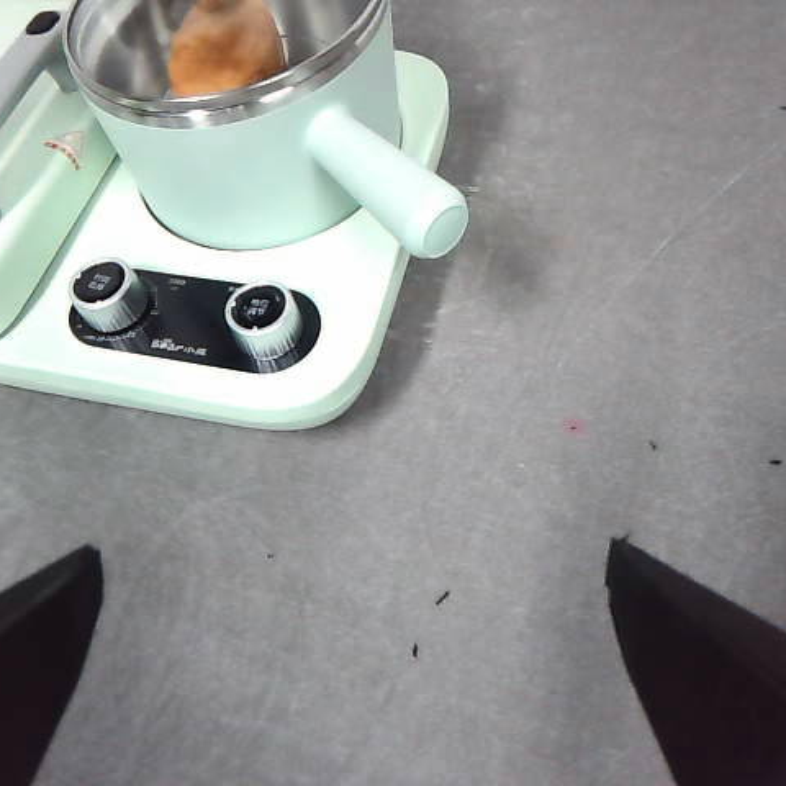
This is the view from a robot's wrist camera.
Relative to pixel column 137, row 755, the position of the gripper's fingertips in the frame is higher.
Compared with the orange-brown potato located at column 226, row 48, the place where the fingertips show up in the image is lower.
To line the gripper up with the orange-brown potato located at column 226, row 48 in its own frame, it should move 2.4 in left and 3.8 in up.
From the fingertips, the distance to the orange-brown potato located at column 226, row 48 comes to 12.0 in.
